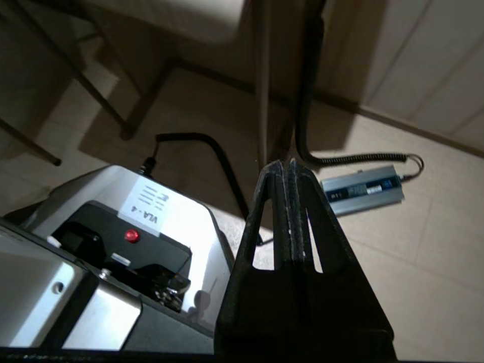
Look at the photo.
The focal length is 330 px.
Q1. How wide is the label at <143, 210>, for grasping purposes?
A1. About 3.8 in.

